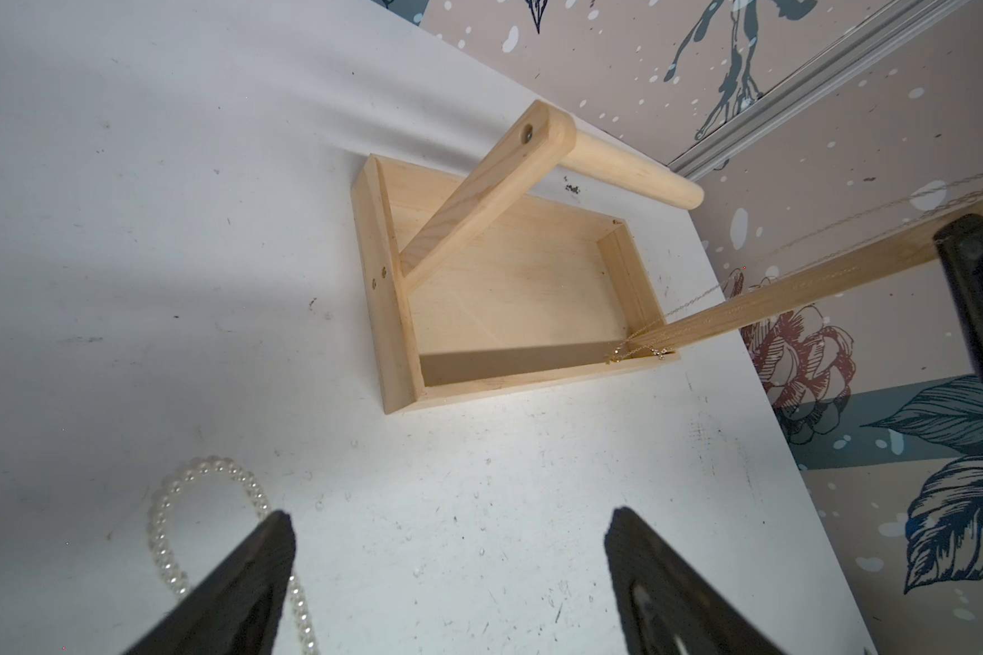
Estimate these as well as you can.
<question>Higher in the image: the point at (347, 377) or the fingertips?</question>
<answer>The point at (347, 377)</answer>
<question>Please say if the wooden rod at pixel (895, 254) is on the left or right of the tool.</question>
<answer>Right</answer>
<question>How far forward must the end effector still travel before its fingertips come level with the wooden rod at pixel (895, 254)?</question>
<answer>16.6 centimetres</answer>
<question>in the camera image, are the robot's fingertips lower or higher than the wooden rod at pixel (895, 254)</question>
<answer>Lower</answer>
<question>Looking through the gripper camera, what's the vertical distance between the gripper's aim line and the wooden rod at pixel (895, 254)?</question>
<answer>Up 1.1 centimetres</answer>
